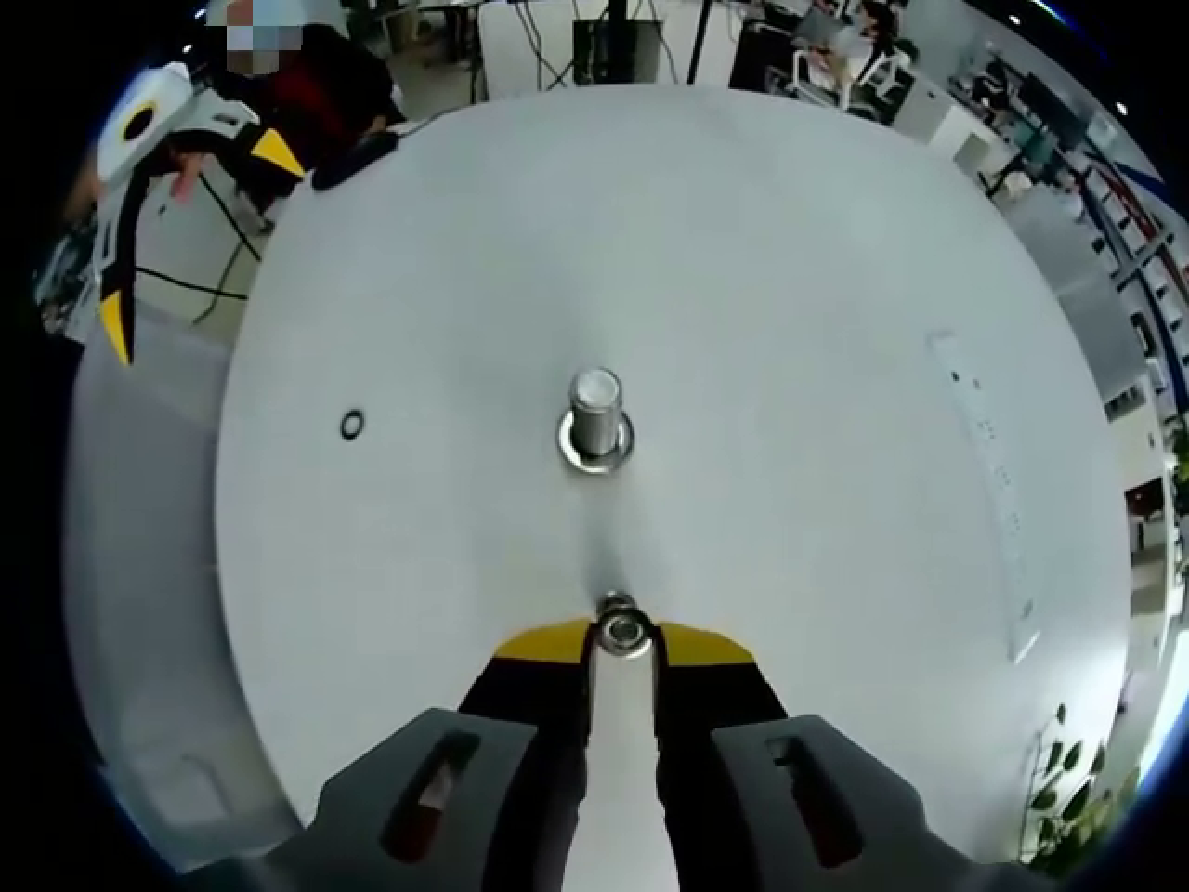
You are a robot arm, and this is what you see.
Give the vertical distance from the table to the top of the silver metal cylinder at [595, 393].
~66 millimeters

